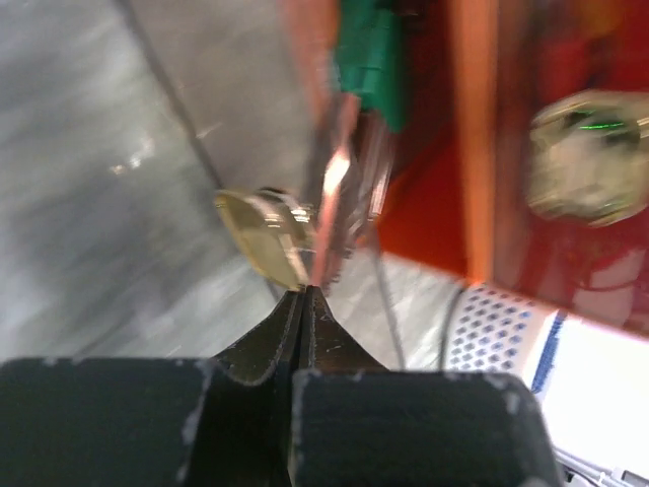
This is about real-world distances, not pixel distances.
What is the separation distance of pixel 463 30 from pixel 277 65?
0.245ft

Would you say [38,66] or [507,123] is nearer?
[38,66]

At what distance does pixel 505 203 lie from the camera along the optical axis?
0.150m

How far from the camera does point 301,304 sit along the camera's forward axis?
0.393ft

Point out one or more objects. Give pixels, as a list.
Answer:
- clear drawer [335, 184]

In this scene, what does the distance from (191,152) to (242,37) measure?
0.047 metres

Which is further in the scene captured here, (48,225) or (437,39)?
(437,39)

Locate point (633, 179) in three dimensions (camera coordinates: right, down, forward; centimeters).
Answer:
(8.2, -1.8, 10.3)

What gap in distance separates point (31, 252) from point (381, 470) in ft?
0.398

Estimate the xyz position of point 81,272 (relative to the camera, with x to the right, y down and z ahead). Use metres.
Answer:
(-0.076, 0.008, 0.123)

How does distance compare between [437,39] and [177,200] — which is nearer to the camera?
[177,200]

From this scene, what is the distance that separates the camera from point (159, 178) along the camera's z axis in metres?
0.135

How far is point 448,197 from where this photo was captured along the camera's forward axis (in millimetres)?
231

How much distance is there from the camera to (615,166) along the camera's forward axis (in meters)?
0.104

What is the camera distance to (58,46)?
10.4 centimetres

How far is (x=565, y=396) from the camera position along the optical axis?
2.500 feet

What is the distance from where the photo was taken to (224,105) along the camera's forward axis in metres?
0.147

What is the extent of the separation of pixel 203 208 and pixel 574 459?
3.133ft
